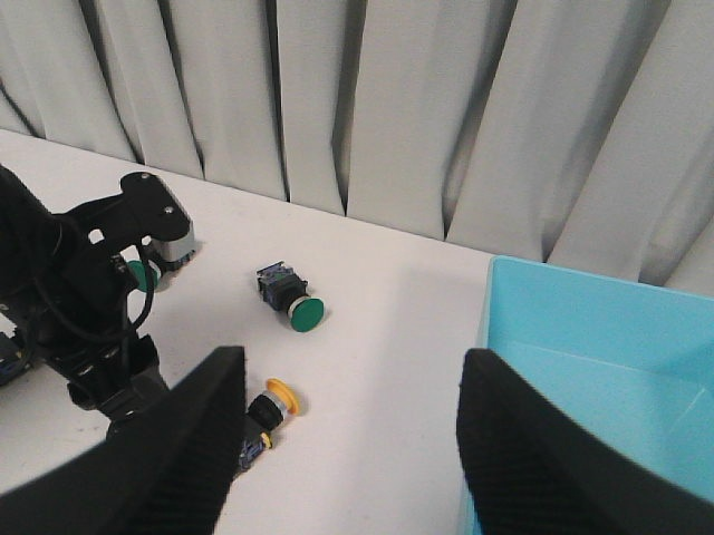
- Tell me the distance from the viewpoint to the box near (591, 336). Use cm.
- approx. 51.8 cm
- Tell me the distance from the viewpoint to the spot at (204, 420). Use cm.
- approx. 8.5 cm
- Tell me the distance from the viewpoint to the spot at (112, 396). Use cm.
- approx. 34.3 cm
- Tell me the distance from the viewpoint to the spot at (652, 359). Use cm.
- approx. 51.8 cm
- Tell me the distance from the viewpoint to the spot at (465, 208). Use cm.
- approx. 61.7 cm
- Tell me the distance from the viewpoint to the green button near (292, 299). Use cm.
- approx. 54.0 cm
